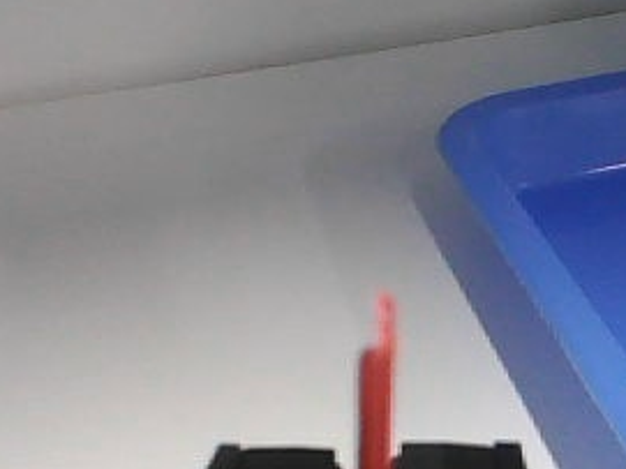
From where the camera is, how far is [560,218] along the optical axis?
1.273ft

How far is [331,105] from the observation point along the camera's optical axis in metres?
0.501

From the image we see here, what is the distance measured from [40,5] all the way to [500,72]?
8.28 inches

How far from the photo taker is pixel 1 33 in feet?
1.731

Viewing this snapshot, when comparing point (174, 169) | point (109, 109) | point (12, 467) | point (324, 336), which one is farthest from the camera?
point (109, 109)

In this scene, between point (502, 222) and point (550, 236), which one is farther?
point (550, 236)

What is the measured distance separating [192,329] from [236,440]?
0.189 feet

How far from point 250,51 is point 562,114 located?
0.634 feet

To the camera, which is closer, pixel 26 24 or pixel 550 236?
pixel 550 236

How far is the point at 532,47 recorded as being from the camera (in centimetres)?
53.2

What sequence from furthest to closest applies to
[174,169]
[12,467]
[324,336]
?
[174,169], [324,336], [12,467]

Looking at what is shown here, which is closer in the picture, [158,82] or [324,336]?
[324,336]

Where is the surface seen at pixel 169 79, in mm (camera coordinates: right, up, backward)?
(-68, 74, -551)

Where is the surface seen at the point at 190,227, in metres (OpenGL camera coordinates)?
(-0.045, 0.003, -0.421)

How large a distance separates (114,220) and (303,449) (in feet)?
1.093

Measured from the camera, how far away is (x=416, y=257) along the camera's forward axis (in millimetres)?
384

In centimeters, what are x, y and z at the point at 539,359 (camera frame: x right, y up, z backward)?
(6.6, -3.7, -33.0)

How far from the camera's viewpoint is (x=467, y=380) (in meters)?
0.326

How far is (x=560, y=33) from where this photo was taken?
54.3 centimetres

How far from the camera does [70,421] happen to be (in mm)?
334

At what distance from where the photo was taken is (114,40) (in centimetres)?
53.8

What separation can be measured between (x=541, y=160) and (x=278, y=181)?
0.103 metres

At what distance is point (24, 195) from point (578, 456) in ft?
0.842
